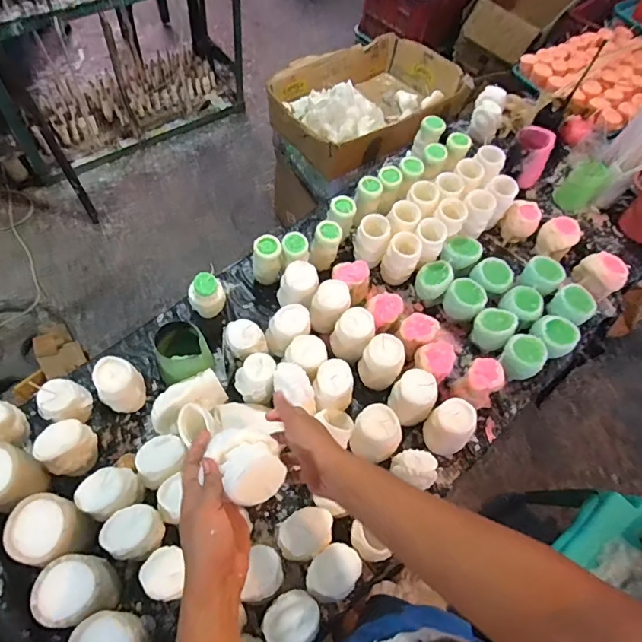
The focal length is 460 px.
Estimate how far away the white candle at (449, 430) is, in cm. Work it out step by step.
Edge pixels: (449, 398), (448, 457)
Physical span ≈ 9.3 cm
Apparent span = √((449 - 448)² + (457 - 398)²) = 59 px
Depth = focal length × physical span / apparent span = 460 × 9.3 / 59 = 72.5 cm
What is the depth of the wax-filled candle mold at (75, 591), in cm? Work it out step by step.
Edge pixels: (30, 593), (120, 593)
Physical span ≈ 11.8 cm
Apparent span = 120 - 30 = 90 px
Depth = focal length × physical span / apparent span = 460 × 11.8 / 90 = 60.3 cm
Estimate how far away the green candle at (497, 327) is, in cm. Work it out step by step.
Edge pixels: (471, 330), (516, 329)
Physical span ≈ 8.3 cm
Apparent span = √((516 - 471)² + (330 - 329)²) = 45 px
Depth = focal length × physical span / apparent span = 460 × 8.3 / 45 = 84.8 cm
